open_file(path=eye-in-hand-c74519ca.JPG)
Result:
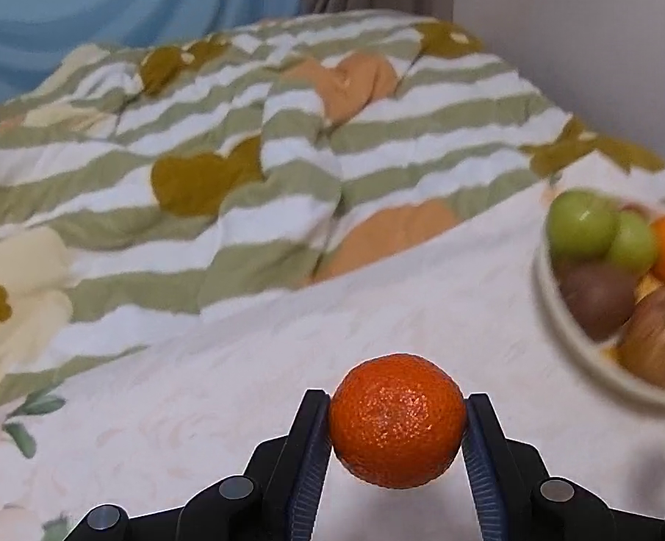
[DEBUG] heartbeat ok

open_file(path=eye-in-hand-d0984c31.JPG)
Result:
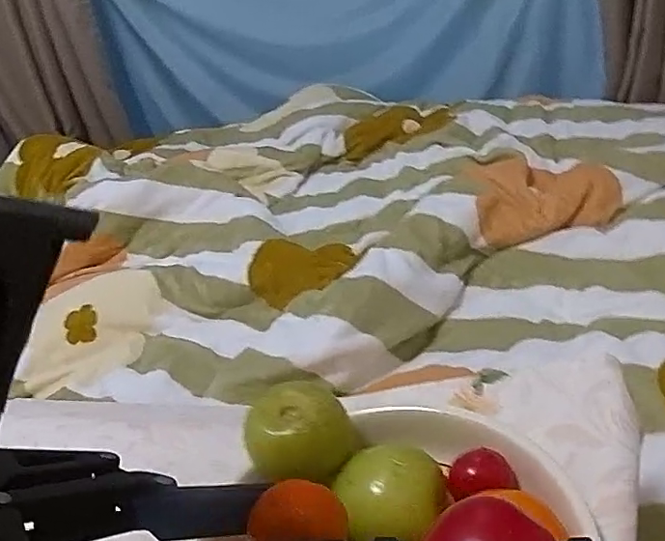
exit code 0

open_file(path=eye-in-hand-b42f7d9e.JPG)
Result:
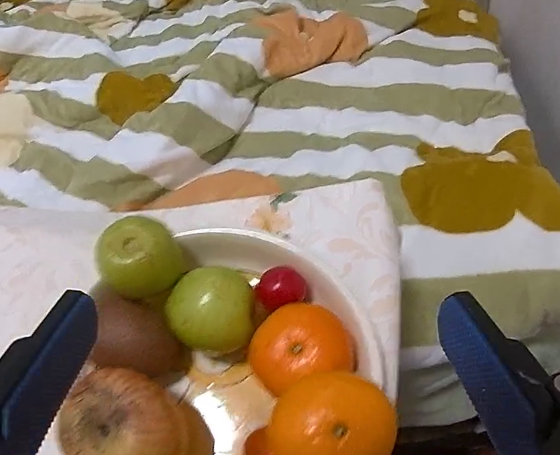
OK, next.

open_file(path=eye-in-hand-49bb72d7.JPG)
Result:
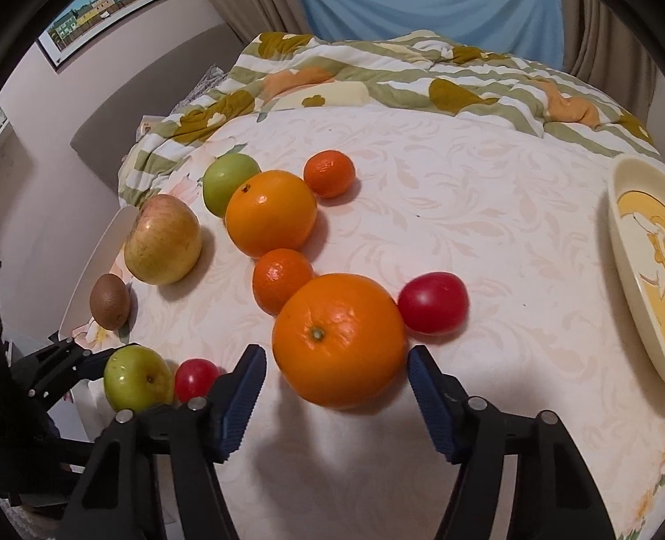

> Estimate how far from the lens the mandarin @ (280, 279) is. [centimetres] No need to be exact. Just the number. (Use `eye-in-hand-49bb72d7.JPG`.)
13
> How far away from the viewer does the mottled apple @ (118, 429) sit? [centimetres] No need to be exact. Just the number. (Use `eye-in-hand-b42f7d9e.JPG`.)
17
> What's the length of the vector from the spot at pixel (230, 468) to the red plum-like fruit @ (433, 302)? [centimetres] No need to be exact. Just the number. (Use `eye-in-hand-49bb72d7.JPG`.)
14
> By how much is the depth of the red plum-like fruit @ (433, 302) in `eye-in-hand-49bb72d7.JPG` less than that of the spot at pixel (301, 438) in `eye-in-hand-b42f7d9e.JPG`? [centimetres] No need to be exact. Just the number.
5
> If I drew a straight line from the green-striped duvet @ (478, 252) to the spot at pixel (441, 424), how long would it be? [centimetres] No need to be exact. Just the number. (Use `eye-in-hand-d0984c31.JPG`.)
50
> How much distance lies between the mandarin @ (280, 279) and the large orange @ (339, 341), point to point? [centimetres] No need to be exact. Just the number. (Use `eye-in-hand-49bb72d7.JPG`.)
5
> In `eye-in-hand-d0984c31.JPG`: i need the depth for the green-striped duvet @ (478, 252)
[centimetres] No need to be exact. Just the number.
76
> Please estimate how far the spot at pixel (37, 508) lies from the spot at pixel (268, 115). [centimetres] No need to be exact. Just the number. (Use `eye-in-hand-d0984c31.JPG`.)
127
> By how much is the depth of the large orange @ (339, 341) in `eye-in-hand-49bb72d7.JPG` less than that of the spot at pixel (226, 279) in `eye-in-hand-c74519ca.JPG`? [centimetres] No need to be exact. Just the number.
41
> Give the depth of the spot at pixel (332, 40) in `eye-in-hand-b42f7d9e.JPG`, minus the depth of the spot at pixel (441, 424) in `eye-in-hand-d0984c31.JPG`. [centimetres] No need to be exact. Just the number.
43
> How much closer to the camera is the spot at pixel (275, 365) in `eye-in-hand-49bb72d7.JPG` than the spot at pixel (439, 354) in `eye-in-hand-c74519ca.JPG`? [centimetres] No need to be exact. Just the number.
14
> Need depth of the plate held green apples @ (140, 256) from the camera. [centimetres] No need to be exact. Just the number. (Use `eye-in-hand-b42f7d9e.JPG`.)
22
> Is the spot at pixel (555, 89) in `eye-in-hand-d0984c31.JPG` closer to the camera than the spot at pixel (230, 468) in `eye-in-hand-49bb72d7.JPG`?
No
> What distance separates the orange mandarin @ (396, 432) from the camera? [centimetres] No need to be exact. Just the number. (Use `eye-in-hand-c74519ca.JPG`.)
10
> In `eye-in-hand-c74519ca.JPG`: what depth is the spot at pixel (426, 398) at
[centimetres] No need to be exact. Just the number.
10
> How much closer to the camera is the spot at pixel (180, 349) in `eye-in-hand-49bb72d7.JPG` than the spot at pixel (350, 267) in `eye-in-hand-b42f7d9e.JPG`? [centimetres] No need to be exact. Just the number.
11
